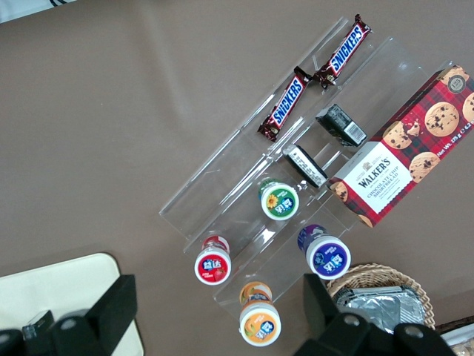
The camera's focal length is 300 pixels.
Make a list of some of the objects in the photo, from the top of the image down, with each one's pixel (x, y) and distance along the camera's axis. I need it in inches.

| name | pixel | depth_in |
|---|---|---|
| brown candy bar | [327, 75] | 19.7 |
| small black box | [333, 119] | 17.4 |
| brown candy bar | [271, 126] | 20.4 |
| clear plastic tray | [221, 198] | 23.0 |
| small white-lidded jar | [279, 201] | 15.9 |
| small white-lidded jar | [327, 256] | 15.2 |
| small white-lidded jar | [212, 265] | 16.3 |
| wicker basket | [369, 275] | 22.6 |
| small white-lidded jar | [260, 324] | 15.7 |

